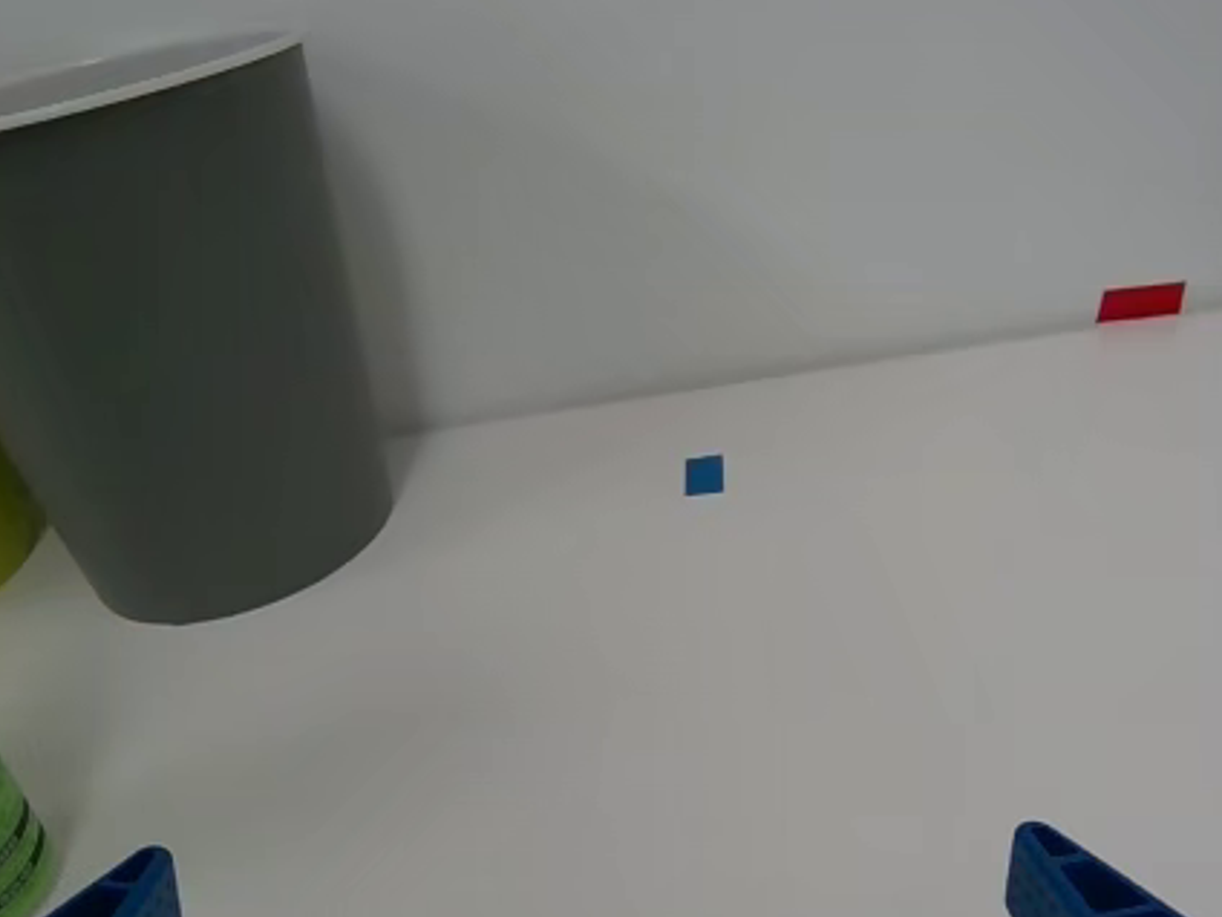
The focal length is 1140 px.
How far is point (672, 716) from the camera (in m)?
0.41
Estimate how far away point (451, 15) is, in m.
0.55
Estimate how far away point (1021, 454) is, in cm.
52.5
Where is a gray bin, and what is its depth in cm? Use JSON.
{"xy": [194, 335], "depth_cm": 46.1}
